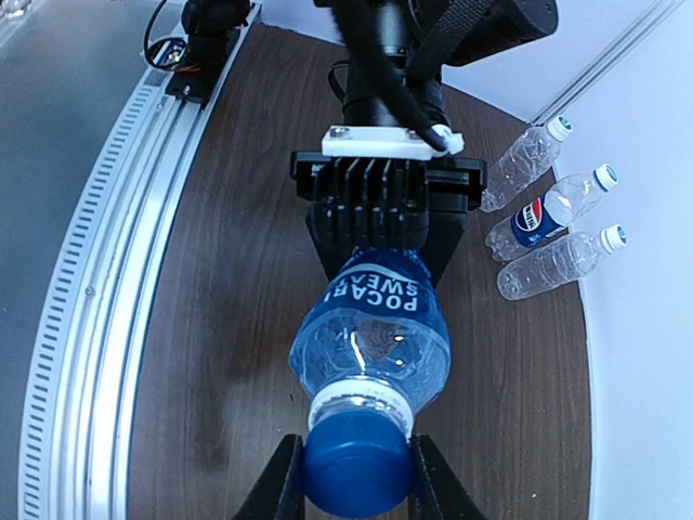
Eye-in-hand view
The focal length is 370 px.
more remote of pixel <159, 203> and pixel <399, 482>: pixel <159, 203>
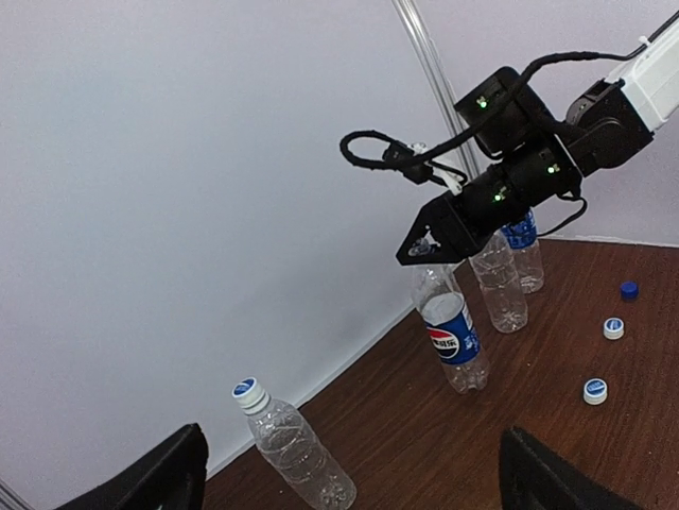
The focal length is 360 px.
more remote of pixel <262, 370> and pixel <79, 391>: pixel <262, 370>
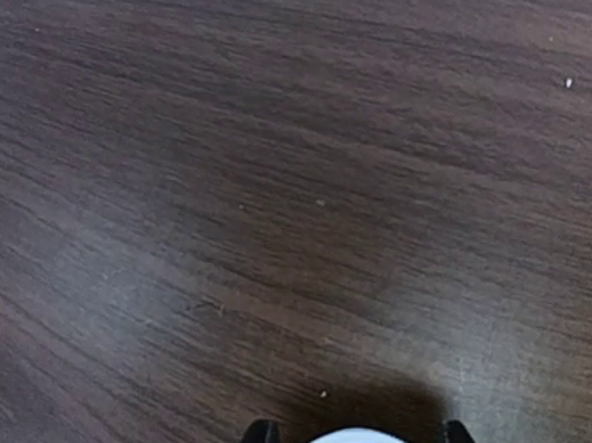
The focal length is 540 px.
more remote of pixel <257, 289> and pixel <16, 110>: pixel <16, 110>
